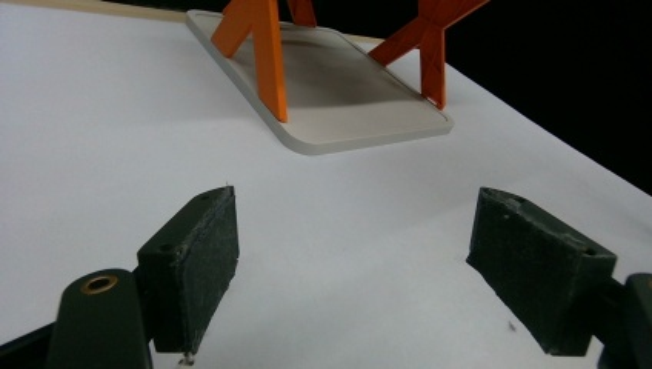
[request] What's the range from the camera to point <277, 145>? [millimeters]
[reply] 262
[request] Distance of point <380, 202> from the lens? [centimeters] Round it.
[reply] 25
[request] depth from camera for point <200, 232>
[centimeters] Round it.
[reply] 7
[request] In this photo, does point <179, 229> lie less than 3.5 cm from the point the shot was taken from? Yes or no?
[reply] No
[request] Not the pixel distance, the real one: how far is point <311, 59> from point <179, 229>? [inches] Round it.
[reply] 14
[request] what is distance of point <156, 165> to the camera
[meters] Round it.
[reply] 0.20
